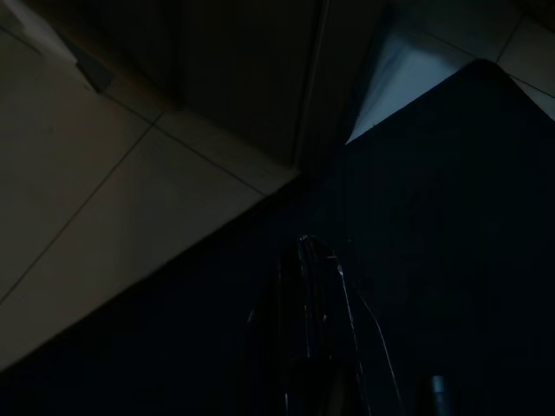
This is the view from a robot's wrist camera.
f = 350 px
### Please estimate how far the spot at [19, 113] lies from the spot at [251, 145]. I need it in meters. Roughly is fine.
About 0.57 meters.

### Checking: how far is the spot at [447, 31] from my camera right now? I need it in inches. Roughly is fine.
That's 34 inches.

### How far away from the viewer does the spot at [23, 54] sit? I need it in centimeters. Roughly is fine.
Maybe 85 centimeters.

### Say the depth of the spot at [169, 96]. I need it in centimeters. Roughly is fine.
76 centimeters, roughly.

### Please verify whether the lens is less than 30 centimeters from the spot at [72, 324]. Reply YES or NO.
NO

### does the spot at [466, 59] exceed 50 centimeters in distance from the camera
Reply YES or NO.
YES

